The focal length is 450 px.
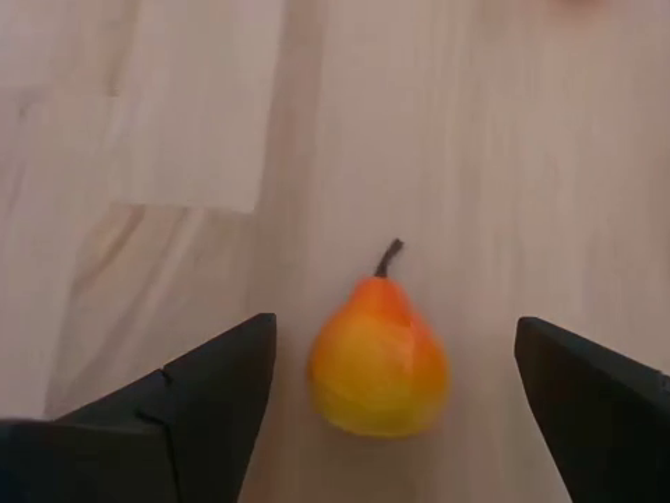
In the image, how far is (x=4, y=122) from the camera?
0.140 meters

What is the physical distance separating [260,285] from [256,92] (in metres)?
0.060

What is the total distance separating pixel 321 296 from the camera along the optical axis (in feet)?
0.404

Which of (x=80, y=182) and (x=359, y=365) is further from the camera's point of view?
(x=80, y=182)

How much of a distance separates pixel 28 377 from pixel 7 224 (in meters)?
0.043

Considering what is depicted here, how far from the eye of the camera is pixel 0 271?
0.127 m

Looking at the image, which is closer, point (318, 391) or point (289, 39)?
point (318, 391)

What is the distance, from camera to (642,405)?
0.063 metres

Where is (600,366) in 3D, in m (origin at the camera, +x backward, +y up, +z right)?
(-0.075, -0.020, 0.046)

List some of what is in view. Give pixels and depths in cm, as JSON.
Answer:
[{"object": "small orange-red pear", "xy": [378, 358], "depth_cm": 9.2}]

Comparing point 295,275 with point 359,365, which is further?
point 295,275

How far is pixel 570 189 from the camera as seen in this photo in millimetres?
131

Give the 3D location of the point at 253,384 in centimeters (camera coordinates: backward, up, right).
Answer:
(-9.0, -2.6, -1.6)

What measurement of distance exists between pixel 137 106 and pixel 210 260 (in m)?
0.054

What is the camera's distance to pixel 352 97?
0.460 ft

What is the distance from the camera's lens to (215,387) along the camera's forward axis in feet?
0.240

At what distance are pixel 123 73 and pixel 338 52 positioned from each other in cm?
6.7

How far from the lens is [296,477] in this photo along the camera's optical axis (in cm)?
11.0
